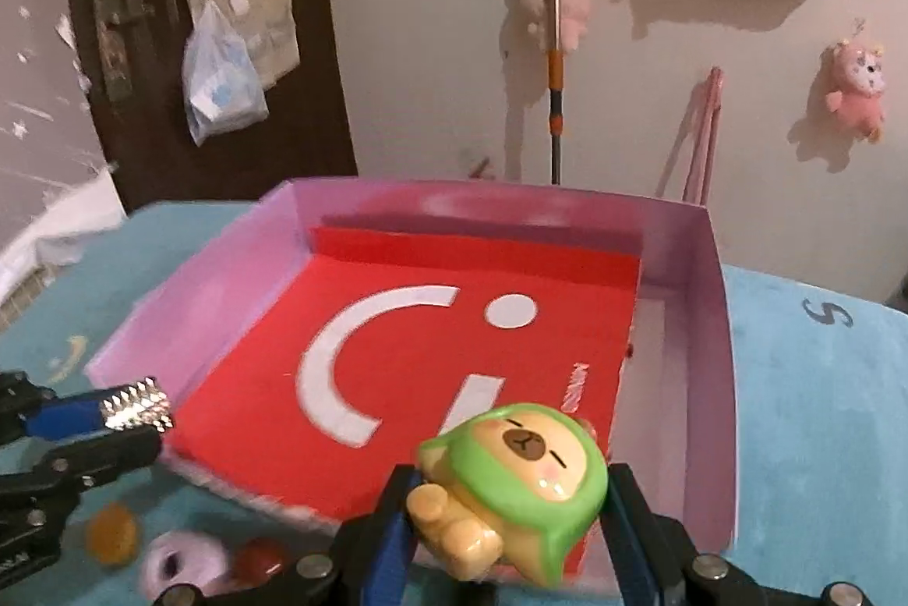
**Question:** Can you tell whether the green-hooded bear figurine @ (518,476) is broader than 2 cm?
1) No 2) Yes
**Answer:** 2

